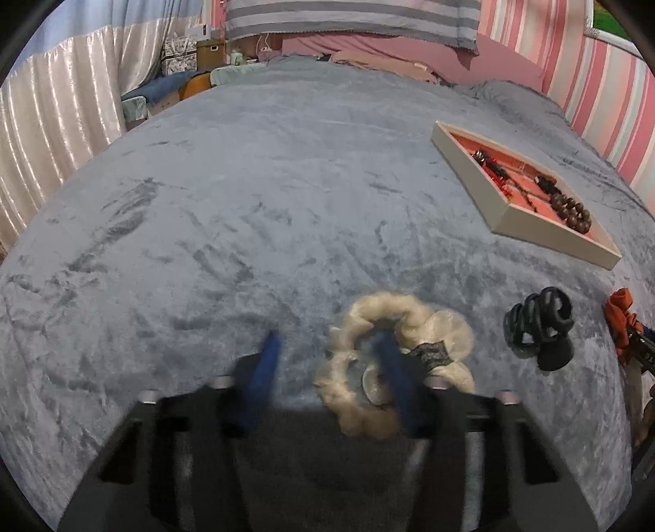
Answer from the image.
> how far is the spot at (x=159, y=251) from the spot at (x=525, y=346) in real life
About 262 mm
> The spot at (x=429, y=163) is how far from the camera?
About 281 mm
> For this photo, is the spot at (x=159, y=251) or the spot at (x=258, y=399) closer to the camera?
The spot at (x=258, y=399)
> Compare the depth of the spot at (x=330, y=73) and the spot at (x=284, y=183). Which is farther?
The spot at (x=330, y=73)
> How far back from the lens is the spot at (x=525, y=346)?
About 126 mm
